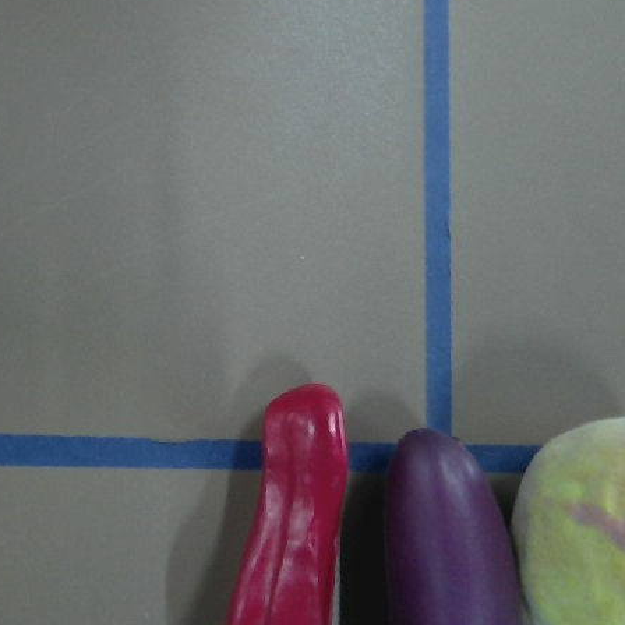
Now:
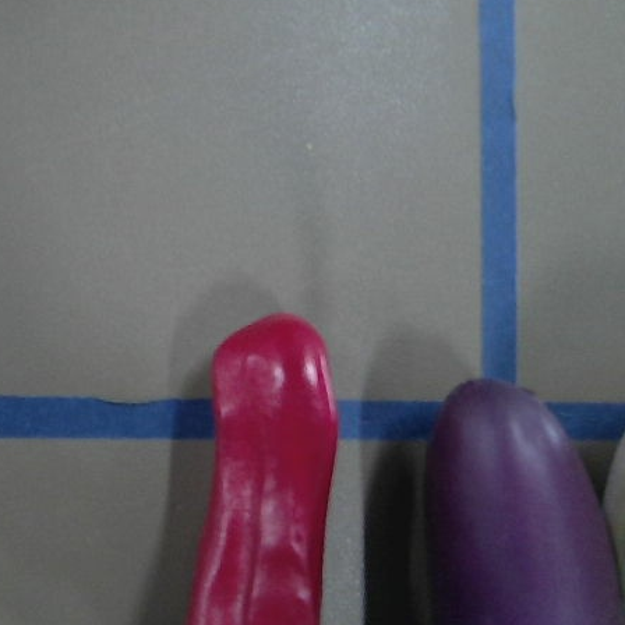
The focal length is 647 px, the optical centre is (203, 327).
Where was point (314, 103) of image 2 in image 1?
[306, 227]
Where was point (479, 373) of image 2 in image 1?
[424, 422]
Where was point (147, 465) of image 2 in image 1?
[182, 488]
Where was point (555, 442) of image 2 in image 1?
[472, 476]
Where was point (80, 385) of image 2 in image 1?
[135, 429]
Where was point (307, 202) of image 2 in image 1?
[300, 298]
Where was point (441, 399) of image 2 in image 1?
[395, 442]
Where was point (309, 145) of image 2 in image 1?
[302, 257]
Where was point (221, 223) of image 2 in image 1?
[238, 313]
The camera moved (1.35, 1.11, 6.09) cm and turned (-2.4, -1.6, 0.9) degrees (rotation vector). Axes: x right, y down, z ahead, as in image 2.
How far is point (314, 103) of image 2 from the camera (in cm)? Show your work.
In image 1: (306, 227)
Lens distortion: small
Without the rotation = (306, 227) rotated by (2.4, 1.6, -0.9) degrees = (324, 197)
Disparity in y = 197 - 103 = 94 px
Pixels from centre = 197 - 327 = -130 px
Depth = (focal length × move down - pixels from centre × move ahead) / disparity = (647 × 1.11 - (-130) × 6.09) / 94 = (718.17 - (-791.7)) / 94 = 1509.87 / 94 = 16.1 cm
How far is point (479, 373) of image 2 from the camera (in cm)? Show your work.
In image 1: (424, 422)
Lens distortion: small
Without the rotation = (424, 422) rotated by (2.4, 1.6, -0.9) degrees = (444, 392)
Disparity in x = 444 - 479 = -35 px
Pixels from centre = 444 - 203 = 241 px
Depth = (focal length × move right - pixels from centre × move ahead) / disparity = (647 × 1.35 - 241 × 6.09) / (-35) = (873.45 - 1467.69) / (-35) = -594.24 / (-35) = 17.0 cm
